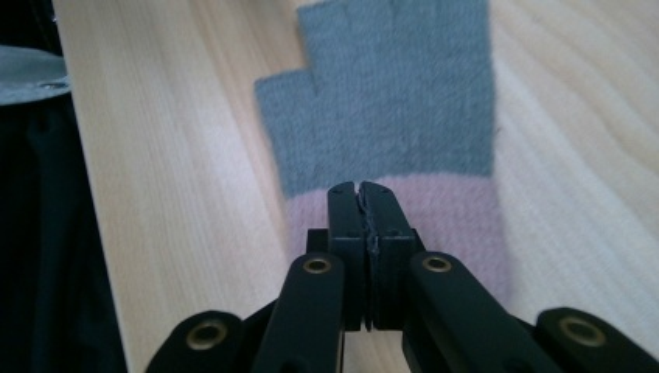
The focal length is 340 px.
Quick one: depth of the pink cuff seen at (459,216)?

approximately 13.8 centimeters

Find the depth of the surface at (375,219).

approximately 8.2 centimeters

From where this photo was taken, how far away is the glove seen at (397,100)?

approximately 15.3 centimeters

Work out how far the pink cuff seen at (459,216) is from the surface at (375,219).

approximately 7.0 centimeters

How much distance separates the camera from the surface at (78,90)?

approximately 19.3 centimeters

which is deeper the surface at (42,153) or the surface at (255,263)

the surface at (42,153)

